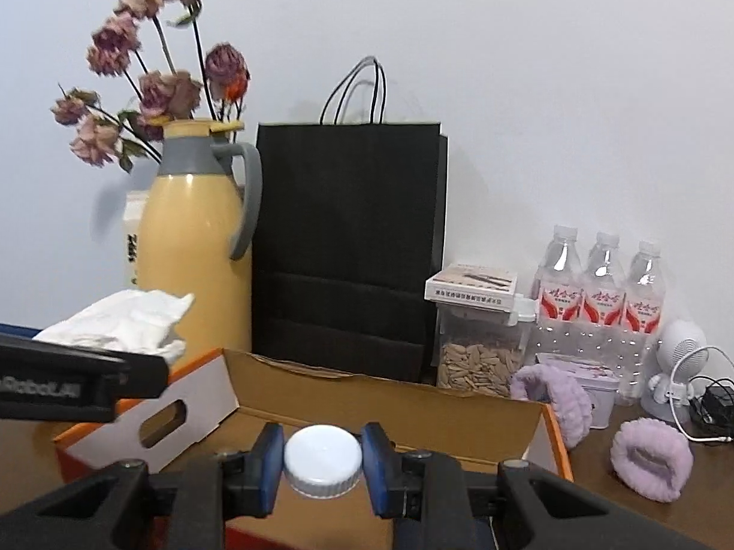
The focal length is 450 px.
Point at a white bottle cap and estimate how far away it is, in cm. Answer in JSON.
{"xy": [322, 459], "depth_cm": 11.3}
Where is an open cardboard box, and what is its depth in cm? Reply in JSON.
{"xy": [399, 412], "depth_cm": 39.8}
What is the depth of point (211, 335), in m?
0.48
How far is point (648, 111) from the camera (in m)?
0.43
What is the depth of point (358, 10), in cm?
53.9
